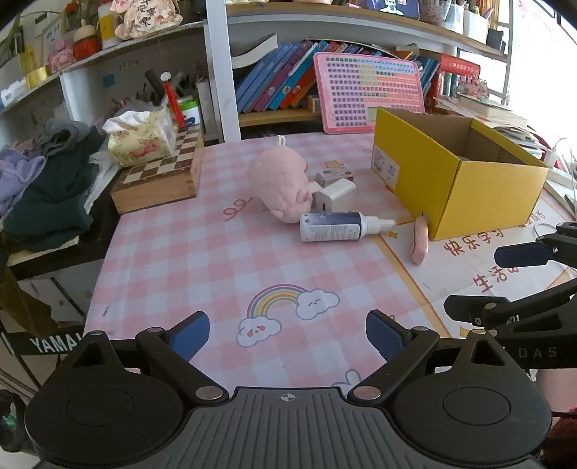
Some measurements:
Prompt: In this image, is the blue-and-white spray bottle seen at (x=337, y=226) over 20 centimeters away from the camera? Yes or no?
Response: yes

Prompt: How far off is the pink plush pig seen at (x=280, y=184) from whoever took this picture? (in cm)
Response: That's 31.7 centimeters.

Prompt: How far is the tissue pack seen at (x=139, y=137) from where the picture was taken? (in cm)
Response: Estimated at 38.0 centimeters.

